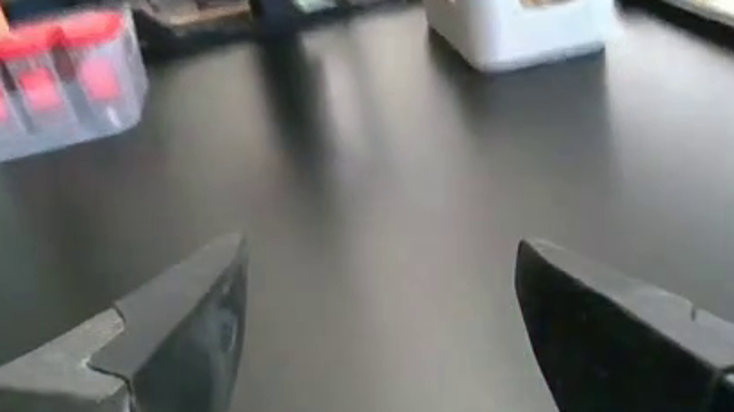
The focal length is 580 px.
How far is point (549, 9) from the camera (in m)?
0.49
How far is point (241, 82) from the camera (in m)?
0.61
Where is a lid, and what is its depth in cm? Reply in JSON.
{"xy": [95, 25], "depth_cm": 54.8}
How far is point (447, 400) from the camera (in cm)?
25.2
